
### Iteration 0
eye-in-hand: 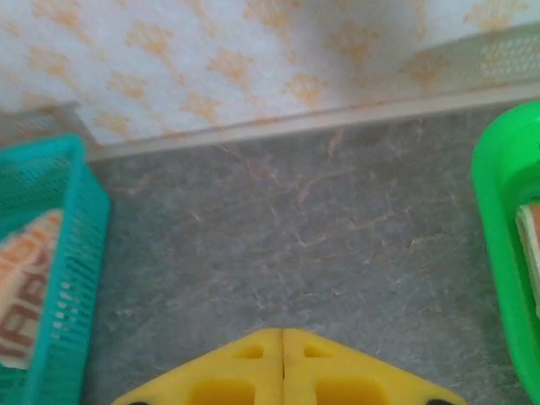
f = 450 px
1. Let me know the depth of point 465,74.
50.6 centimetres.

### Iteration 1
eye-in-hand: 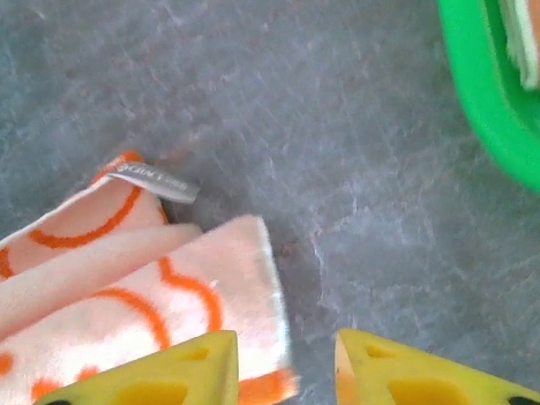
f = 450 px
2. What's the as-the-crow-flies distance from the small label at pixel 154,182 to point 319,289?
13.1 centimetres.
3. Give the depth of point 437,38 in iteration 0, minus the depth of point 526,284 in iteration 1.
21.8 centimetres.

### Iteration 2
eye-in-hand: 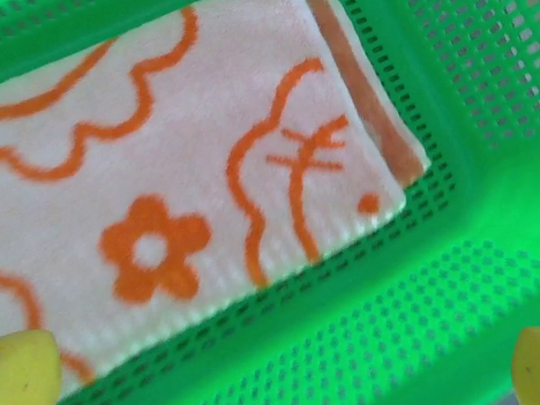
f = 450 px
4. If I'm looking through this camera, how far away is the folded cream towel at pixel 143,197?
20.7 centimetres.
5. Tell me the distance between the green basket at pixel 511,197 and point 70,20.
24.7 centimetres.
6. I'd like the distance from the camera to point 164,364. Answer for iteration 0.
50.2 centimetres.
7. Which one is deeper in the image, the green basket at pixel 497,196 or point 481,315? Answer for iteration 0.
Point 481,315.

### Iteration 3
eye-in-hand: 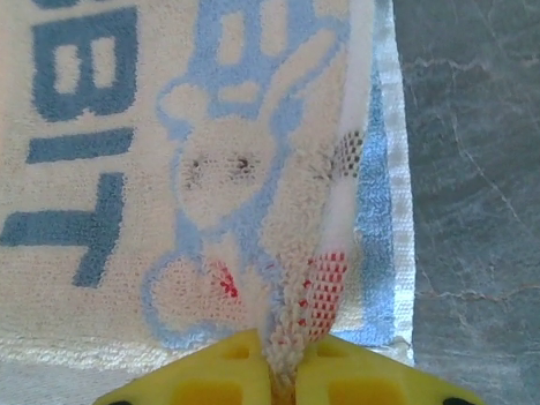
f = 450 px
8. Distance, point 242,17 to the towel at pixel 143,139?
4.7 centimetres.
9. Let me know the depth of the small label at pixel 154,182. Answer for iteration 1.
31.0 centimetres.
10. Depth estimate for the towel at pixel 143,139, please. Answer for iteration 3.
13.9 centimetres.
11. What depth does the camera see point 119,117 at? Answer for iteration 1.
35.2 centimetres.
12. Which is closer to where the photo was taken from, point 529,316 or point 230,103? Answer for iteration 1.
Point 529,316.
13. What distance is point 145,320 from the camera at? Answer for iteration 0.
53.2 centimetres.
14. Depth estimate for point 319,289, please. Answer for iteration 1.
28.4 centimetres.
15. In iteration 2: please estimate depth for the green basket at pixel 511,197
23.2 centimetres.
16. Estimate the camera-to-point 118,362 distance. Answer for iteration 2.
21.1 centimetres.
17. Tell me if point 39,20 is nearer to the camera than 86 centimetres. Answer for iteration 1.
Yes.
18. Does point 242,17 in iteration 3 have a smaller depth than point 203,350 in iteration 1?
No.
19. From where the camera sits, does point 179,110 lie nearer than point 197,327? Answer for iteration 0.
No.
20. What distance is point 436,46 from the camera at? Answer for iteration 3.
12.5 centimetres.
